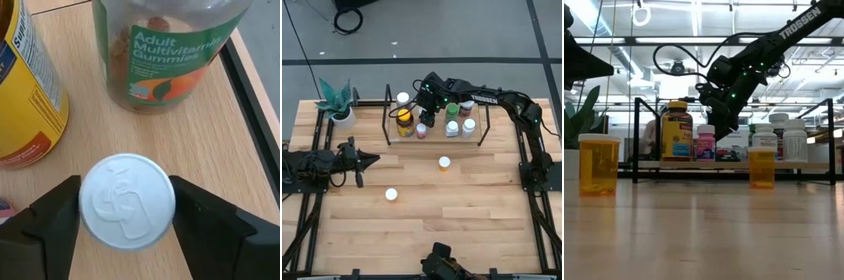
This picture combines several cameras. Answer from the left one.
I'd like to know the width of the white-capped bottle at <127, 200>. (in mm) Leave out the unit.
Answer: 33
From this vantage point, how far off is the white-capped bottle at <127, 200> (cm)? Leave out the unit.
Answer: 8.6
